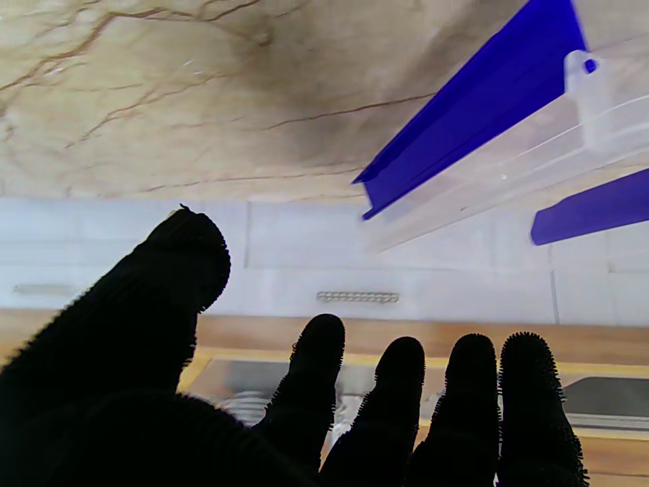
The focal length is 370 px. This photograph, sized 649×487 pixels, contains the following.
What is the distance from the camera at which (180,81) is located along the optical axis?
194 millimetres

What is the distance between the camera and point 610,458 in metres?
0.260

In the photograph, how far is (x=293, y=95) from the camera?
195 millimetres

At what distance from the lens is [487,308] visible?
1.079 ft

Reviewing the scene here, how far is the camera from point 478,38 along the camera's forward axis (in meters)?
0.144

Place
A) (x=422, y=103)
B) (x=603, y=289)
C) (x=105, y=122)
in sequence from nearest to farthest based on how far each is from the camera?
(x=422, y=103), (x=105, y=122), (x=603, y=289)

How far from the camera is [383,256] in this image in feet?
1.185

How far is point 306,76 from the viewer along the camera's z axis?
179 mm

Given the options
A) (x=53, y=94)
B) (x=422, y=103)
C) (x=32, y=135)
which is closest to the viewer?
(x=422, y=103)

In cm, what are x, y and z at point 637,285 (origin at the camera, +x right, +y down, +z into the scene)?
(28.2, 3.7, 30.5)

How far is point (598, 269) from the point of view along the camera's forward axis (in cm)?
31.5

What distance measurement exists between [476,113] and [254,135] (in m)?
0.151

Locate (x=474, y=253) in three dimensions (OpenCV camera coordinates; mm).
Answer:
(145, 10, 343)

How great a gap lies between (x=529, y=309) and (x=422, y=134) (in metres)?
0.239

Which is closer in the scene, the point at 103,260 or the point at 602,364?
the point at 602,364

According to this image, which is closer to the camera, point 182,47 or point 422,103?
point 182,47

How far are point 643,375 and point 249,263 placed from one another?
1.212 feet

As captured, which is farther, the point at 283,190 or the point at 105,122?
the point at 283,190

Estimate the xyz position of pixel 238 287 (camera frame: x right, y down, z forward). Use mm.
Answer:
(-86, 45, 384)

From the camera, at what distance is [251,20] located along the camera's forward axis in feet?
0.490

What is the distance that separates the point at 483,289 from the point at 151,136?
0.973 feet

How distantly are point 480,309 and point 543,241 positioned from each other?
0.084 m

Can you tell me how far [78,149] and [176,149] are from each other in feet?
0.257
